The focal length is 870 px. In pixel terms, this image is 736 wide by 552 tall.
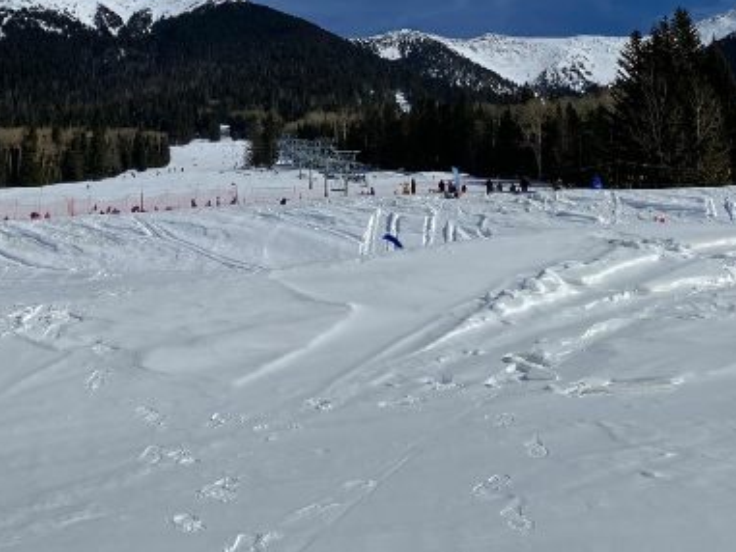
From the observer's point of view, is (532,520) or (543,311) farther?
(543,311)

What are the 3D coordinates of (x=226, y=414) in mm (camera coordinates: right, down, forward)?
(-1599, 1536, 9815)

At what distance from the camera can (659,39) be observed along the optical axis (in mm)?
50930

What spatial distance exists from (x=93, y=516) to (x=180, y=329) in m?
6.14

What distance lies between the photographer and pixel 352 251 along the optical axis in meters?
28.8

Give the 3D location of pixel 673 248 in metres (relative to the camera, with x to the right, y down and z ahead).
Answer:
(5.57, -0.55, 16.46)

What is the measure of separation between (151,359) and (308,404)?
2.97 m

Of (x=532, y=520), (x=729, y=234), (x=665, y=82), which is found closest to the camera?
(x=532, y=520)

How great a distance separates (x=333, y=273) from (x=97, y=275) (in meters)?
13.8

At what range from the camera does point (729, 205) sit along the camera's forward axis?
29.5m

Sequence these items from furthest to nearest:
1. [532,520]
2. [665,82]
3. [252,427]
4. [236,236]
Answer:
1. [665,82]
2. [236,236]
3. [252,427]
4. [532,520]

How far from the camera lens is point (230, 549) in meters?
6.14

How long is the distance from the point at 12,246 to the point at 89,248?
134 inches

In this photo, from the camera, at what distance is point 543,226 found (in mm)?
28514

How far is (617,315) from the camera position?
13.0m

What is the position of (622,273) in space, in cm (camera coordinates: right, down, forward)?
(425, -8, 1503)

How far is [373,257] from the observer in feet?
54.8

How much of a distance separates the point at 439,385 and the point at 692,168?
37.1 meters

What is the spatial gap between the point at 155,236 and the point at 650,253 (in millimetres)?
21722

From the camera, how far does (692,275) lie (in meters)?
14.9

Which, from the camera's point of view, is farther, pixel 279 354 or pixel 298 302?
pixel 298 302

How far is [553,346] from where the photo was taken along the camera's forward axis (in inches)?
458

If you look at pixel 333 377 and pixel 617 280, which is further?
pixel 617 280
